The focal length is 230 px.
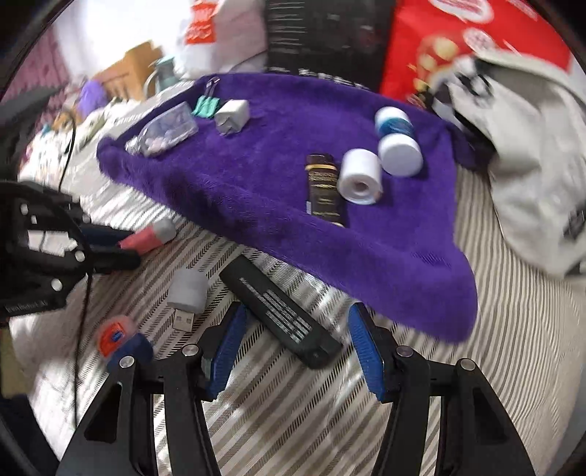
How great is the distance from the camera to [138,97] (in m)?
0.63

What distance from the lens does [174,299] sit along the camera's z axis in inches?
4.19

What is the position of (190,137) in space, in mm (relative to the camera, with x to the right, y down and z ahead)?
(-120, -125, 210)

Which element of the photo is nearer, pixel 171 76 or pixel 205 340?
pixel 205 340

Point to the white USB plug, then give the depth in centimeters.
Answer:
(187, 293), 10.9 centimeters

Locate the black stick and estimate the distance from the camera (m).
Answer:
(282,311), 0.114 m

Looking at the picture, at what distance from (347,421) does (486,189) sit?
0.27 meters

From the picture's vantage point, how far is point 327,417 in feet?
0.31

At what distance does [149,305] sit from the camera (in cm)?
12.3

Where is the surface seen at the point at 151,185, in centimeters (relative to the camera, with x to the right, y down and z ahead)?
(-12.1, -5.2, 15.2)

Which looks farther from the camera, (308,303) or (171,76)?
(171,76)

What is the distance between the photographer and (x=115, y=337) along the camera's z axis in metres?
0.09

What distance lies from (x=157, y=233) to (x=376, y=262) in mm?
143

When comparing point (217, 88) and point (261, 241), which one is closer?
point (261, 241)

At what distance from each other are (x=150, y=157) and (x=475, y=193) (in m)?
0.35

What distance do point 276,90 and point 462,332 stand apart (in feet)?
1.05

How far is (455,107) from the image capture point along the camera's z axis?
0.15 m

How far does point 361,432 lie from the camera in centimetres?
8.9

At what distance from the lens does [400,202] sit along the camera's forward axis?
16.1cm
